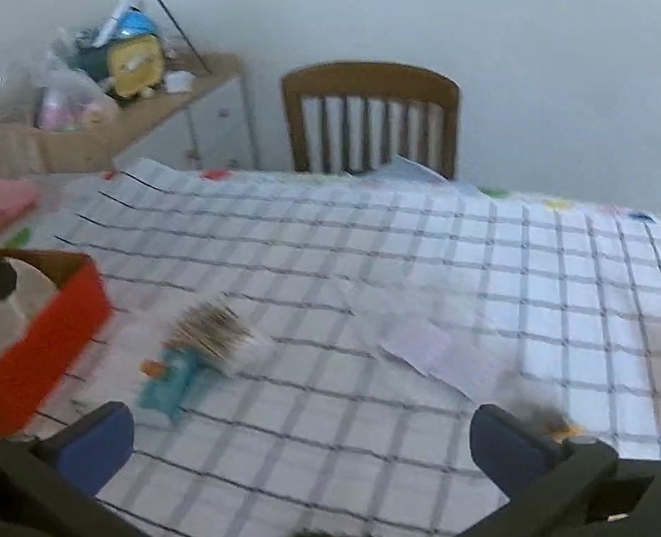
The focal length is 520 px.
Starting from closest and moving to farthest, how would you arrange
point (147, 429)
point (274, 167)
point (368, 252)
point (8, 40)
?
point (147, 429) < point (368, 252) < point (8, 40) < point (274, 167)

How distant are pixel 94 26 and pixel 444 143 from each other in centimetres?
94.0

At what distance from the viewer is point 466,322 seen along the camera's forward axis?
43.4cm

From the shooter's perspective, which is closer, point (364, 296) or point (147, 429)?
point (147, 429)

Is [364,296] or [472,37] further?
[472,37]

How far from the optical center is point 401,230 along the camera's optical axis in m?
0.57

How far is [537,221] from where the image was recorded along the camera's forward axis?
1.842 ft

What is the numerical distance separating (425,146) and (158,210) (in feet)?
2.37

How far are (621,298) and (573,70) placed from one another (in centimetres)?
87.7

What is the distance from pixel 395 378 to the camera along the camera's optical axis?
0.39 m

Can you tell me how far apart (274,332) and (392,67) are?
861 mm

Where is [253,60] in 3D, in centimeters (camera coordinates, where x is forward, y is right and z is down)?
(128.6, -19.6, -54.5)

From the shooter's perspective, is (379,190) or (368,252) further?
(379,190)

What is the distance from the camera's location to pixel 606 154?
3.855ft

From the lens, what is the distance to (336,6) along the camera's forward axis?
1.16 meters

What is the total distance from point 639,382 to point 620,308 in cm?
9.4

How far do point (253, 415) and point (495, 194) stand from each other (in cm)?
41.2

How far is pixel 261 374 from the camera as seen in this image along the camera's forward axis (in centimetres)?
40.2

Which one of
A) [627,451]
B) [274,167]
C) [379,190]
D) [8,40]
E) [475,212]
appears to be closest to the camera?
[627,451]

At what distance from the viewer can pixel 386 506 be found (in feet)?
0.97

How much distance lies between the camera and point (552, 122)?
1177mm

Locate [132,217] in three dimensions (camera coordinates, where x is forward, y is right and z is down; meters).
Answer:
(0.645, -0.255, -0.067)

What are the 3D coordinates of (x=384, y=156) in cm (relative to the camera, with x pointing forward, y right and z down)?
(125.9, 13.3, -27.3)
